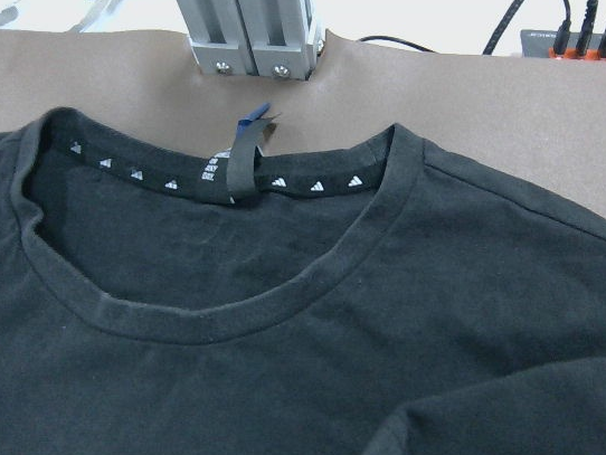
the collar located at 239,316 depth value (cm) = 23.1
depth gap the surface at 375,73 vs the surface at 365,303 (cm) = 5.7
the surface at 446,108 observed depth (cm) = 27.4
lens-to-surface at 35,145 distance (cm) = 27.1
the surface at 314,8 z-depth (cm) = 27.7
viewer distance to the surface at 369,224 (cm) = 24.3
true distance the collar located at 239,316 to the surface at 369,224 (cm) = 7.4
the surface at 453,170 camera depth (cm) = 24.8
